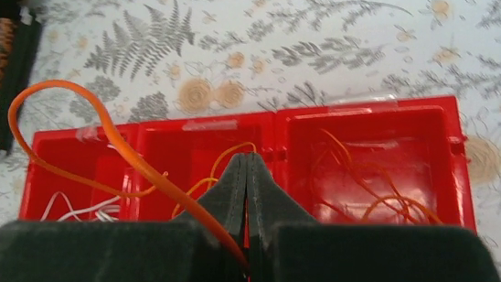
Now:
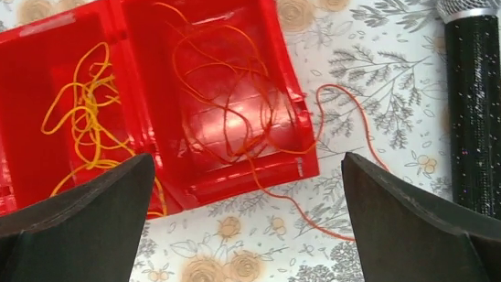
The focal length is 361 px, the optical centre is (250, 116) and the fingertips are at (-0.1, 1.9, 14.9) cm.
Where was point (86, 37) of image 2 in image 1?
[239, 138]
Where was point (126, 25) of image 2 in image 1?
[287, 146]
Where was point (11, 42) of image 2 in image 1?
[173, 131]
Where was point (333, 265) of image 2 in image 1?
out of view
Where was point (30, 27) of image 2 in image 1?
[193, 123]
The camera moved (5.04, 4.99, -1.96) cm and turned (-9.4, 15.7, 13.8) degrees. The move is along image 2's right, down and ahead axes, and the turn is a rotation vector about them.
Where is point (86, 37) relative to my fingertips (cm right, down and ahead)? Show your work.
Same point in image 1: (239, 138)
Lens distortion: small
With the camera's turn undone = (239, 138) rotated by (9.4, -15.7, -13.8) degrees = (136, 93)
Shift in y = 93 − 37 = 56 px
Pixels from centre = 93 − 116 = -23 px
Depth = (focal length × move down − pixels from centre × move ahead) / shift = (361 × 4.99 − (-23) × (-1.96)) / 56 = (1801.39 − 45.08) / 56 = 1756.31 / 56 = 31.4 cm
Right of the camera ≈ -14.5 cm
Down from the camera ≈ -6.9 cm
From the fingertips = (right, down, depth) − fingertips = (-14.5, -6.9, 31.4) − (-0.1, 1.9, 14.9) = (-14.4, -8.8, 16.5) cm
Is that point where the fingertips would close? no
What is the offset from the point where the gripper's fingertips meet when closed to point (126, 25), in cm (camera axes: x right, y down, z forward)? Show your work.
Same point in image 1: (287, 146)
Lens distortion: small
With the camera's turn undone = (287, 146) rotated by (9.4, -15.7, -13.8) degrees = (187, 89)
Shift in y = 89 − 25 = 64 px
Pixels from centre = 89 − 116 = -27 px
Depth = (focal length × move down − pixels from centre × move ahead) / shift = (361 × 4.99 − (-27) × (-1.96)) / 64 = (1801.39 − 52.92) / 64 = 1748.47 / 64 = 27.3 cm
Right of the camera ≈ -9.5 cm
Down from the camera ≈ -7.0 cm
From the fingertips = (right, down, depth) − fingertips = (-9.5, -7.0, 27.3) − (-0.1, 1.9, 14.9) = (-9.4, -8.9, 12.4) cm
Is that point where the fingertips would close? no
